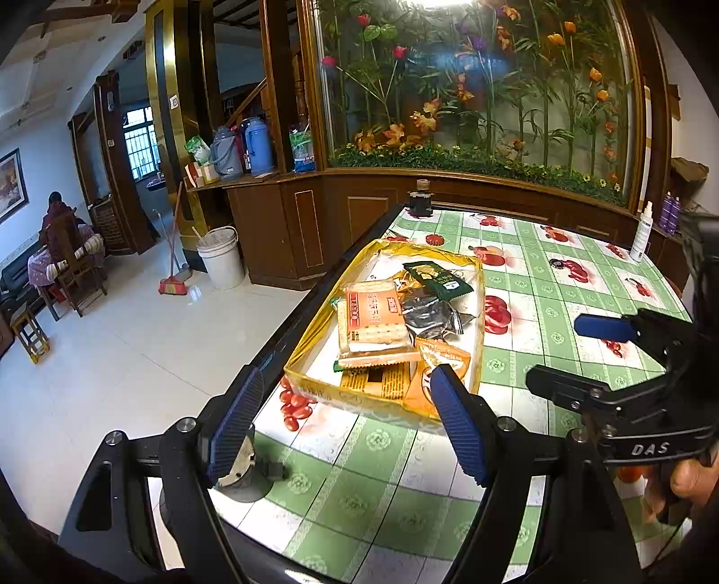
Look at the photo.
**Question:** Tell me the distance between the spot at pixel (x=389, y=522) and the spot at pixel (x=249, y=78).
A. 355.4 inches
B. 80.1 inches
C. 168.8 inches
D. 748.5 inches
**Answer:** C. 168.8 inches

**Question:** What's the depth of the spot at pixel (x=389, y=522) in this frame?
A. 6.6 inches
B. 4.1 inches
**Answer:** A. 6.6 inches

**Question:** Does the spot at pixel (x=517, y=413) lie farther from the camera than the spot at pixel (x=283, y=212)?
A. Yes
B. No
**Answer:** B. No

**Question:** From this vantage point, how far off is the spot at pixel (x=249, y=78)?
A. 108.8 inches
B. 19.1 inches
C. 60.9 inches
D. 34.1 inches
**Answer:** A. 108.8 inches

**Question:** Find the distance between the spot at pixel (x=153, y=387) and the camera.
A. 15.1 inches
B. 8.5 inches
C. 26.7 inches
D. 47.4 inches
**Answer:** D. 47.4 inches

**Question:** need distance the spot at pixel (x=517, y=413) to the spot at pixel (x=421, y=187)
A. 23.0 inches
B. 10.6 inches
**Answer:** A. 23.0 inches

**Question:** Determine whether the spot at pixel (x=421, y=187) or the spot at pixel (x=512, y=475) is closer to the camera.
A. the spot at pixel (x=421, y=187)
B. the spot at pixel (x=512, y=475)
**Answer:** B. the spot at pixel (x=512, y=475)

